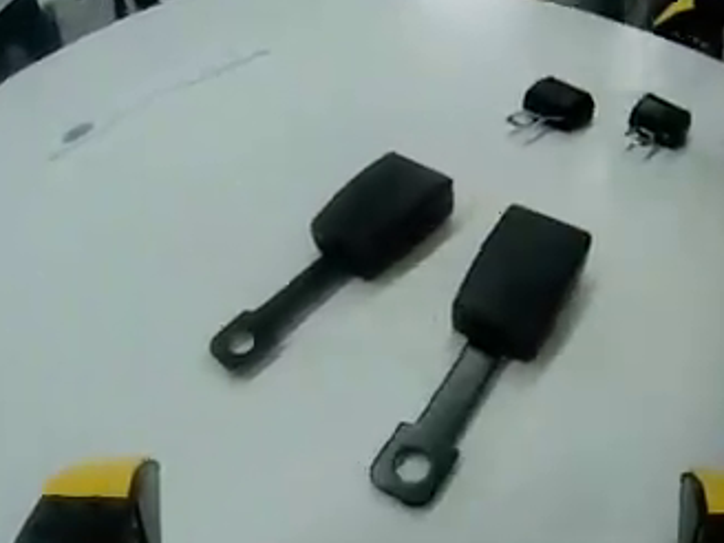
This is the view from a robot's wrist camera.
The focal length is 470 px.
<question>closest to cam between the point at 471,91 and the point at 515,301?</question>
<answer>It looks like the point at 515,301 is nearer.</answer>
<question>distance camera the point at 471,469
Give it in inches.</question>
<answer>Its depth is about 6.9 inches.</answer>
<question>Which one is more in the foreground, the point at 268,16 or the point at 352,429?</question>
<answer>Looks like the point at 352,429.</answer>
